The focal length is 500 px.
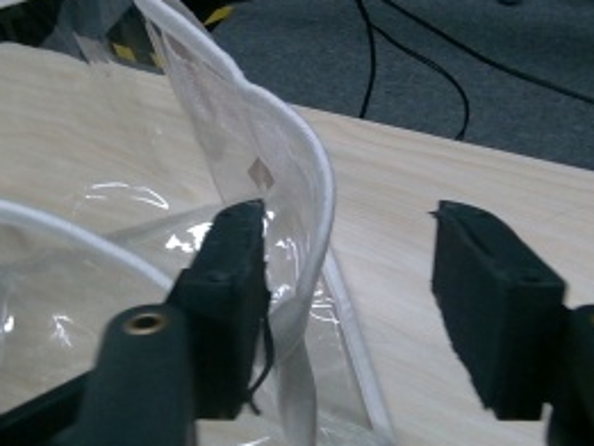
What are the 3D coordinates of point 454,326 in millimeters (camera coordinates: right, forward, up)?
(29, 90, -19)

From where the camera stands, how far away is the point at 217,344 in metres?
0.075

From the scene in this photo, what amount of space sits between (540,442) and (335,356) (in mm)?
117

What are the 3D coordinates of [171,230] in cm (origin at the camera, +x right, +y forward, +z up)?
(-9.2, 36.8, -0.6)

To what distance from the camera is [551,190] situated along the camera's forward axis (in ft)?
1.120

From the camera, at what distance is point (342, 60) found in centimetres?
142.8

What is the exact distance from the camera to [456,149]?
1.227ft

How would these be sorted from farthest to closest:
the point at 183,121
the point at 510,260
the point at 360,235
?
the point at 183,121
the point at 360,235
the point at 510,260

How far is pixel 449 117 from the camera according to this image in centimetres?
124.7

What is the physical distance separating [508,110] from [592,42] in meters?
0.368

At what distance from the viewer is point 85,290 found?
0.350 m

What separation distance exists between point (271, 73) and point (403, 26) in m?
0.433

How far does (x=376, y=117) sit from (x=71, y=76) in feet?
2.993

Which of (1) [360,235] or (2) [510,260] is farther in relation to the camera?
(1) [360,235]

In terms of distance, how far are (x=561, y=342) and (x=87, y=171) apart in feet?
1.340

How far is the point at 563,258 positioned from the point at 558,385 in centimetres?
27.3

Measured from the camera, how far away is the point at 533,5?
144.6cm

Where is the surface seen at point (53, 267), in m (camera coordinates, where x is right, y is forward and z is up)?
(-0.177, 0.364, -0.032)

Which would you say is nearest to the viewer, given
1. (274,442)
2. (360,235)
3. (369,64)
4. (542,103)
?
(274,442)

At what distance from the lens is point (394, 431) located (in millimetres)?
272

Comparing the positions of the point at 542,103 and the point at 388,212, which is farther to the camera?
the point at 542,103

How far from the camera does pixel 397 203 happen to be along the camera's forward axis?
354mm

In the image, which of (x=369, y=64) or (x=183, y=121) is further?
(x=369, y=64)
